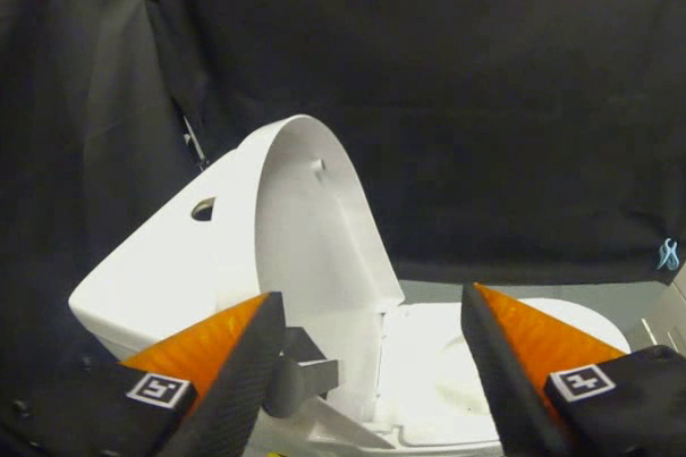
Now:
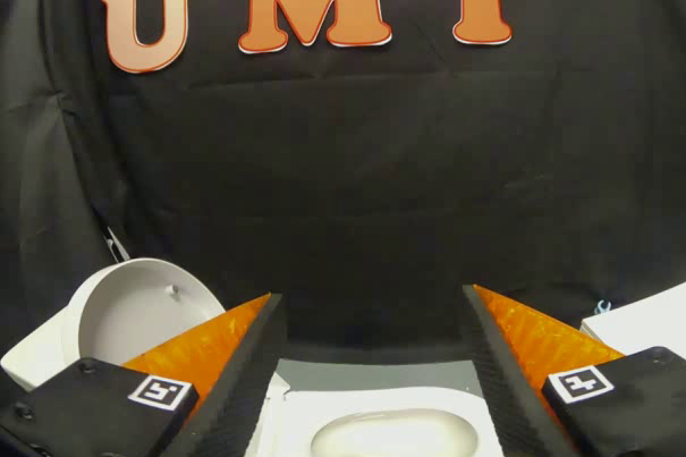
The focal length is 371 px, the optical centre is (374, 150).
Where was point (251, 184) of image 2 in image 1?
[359, 72]
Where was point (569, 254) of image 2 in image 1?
[650, 181]
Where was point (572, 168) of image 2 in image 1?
[666, 95]
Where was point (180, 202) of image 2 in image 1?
[275, 91]
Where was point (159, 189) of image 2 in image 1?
[251, 78]
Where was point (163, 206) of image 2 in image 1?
[254, 96]
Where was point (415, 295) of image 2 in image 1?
[505, 203]
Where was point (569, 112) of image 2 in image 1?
[669, 42]
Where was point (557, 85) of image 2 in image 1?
[661, 14]
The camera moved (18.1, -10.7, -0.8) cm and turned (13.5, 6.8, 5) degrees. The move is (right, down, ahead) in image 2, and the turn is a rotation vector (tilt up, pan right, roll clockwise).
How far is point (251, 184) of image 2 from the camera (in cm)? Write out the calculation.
Match in image 1: (359, 72)
Lens distortion: too large to triangulate
Depth ≈ 101.7 cm
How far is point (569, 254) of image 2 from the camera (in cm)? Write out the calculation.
Match in image 1: (650, 181)
Lens distortion: too large to triangulate
Depth ≈ 105.0 cm
